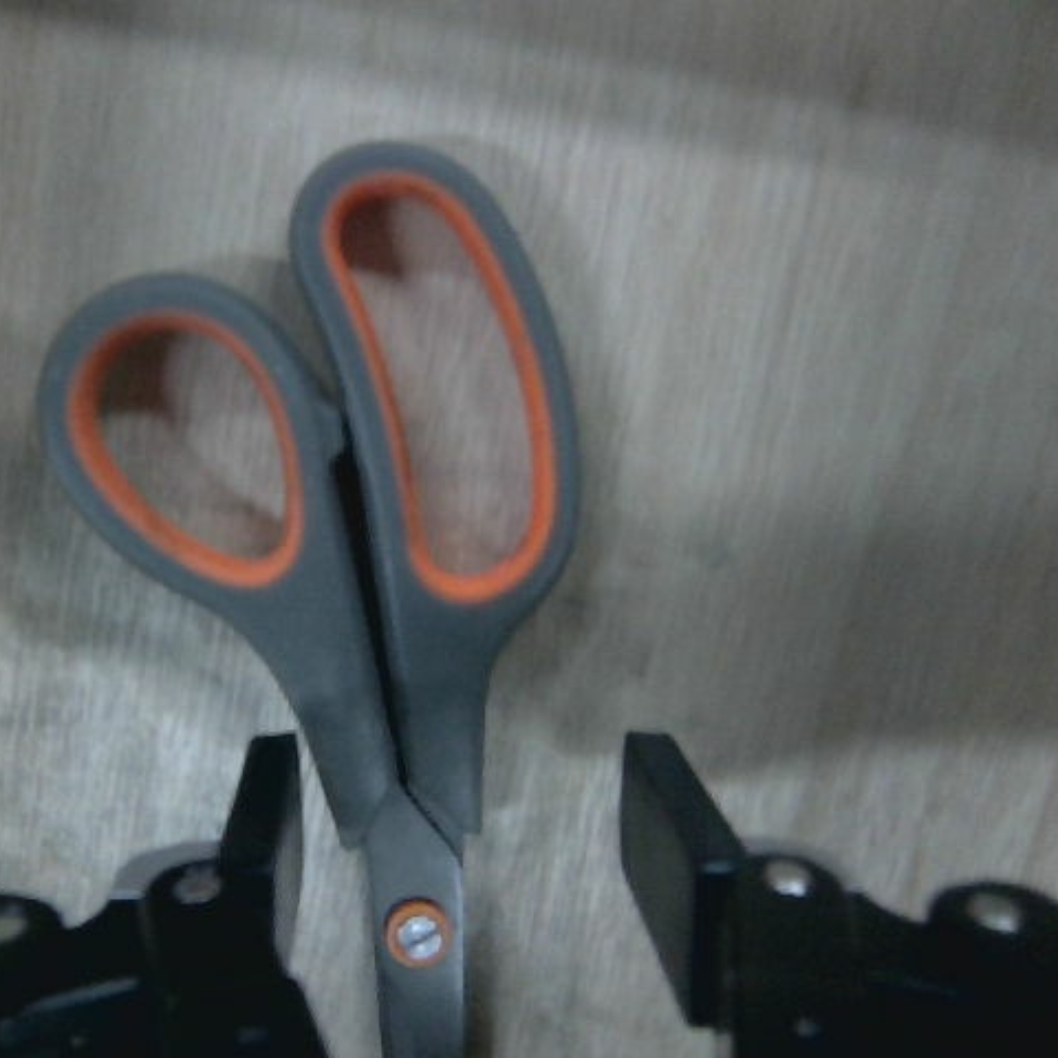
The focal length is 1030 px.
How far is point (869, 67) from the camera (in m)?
0.156
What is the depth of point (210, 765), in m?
0.171
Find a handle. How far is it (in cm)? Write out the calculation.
Position in the image: (446, 618)
Edges: (365, 504), (576, 458)
Size in the image = √((576 - 365)² + (504 - 458)²) = 216 px
True size ≈ 3.4 cm
Depth = focal length × true size / size in the image = 1030 × 3.4 / 216 = 16.2 cm
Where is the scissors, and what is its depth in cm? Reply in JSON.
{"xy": [378, 638], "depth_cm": 15.9}
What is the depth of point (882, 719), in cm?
17.1
